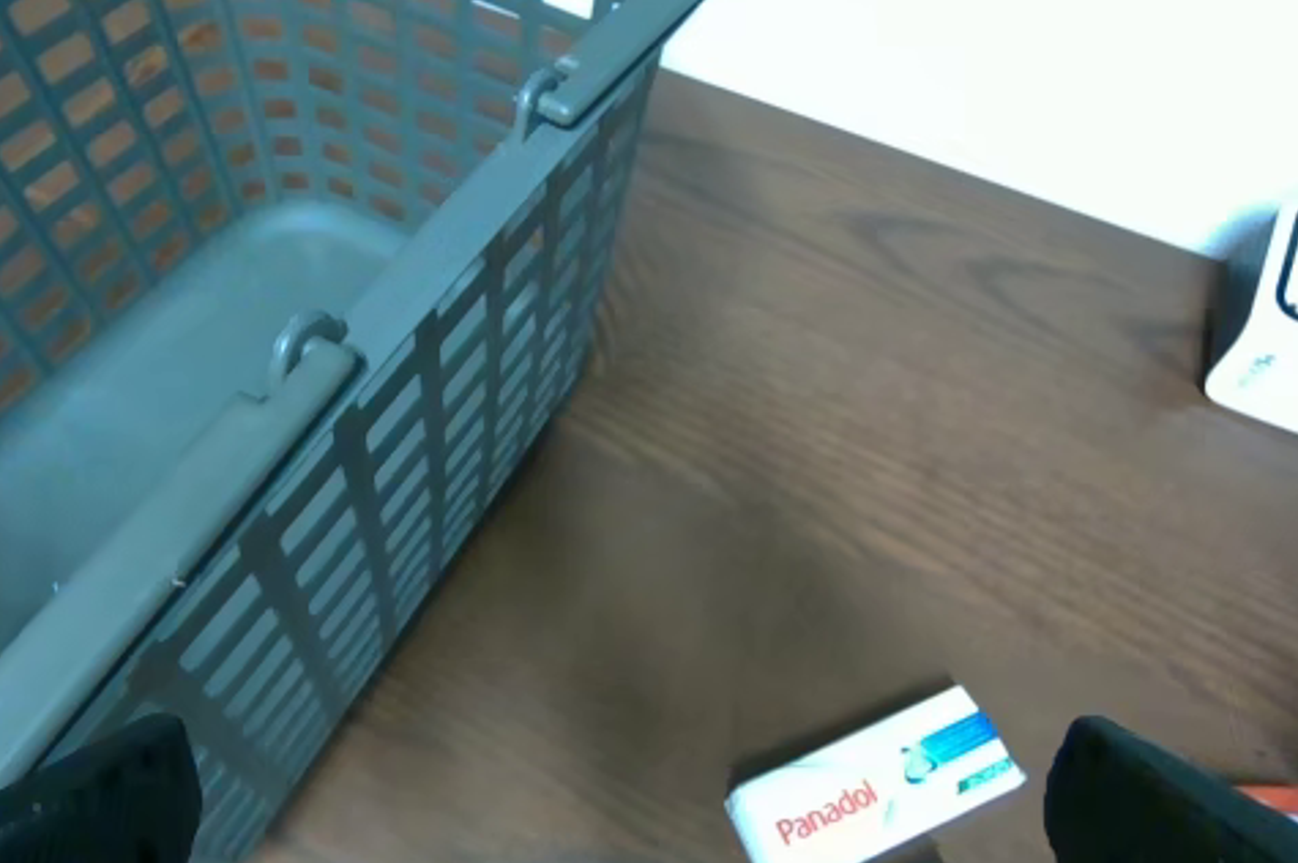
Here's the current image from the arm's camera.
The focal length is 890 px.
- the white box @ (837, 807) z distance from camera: 15.2 inches.
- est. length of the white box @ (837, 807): 5.0 inches.
